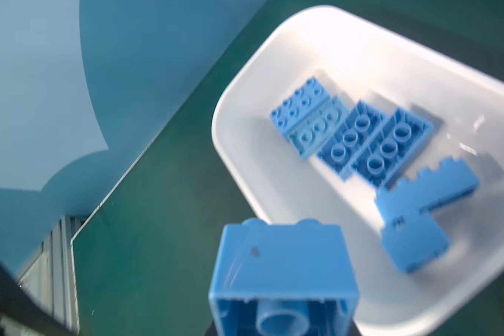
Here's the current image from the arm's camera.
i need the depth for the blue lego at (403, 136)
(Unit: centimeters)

Around 21.0 cm.

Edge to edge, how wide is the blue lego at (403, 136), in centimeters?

My estimate is 3.6 cm.

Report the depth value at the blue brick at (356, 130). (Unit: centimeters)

Somewhere near 23.0 cm.

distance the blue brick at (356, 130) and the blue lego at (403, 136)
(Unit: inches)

1.5 in or so.

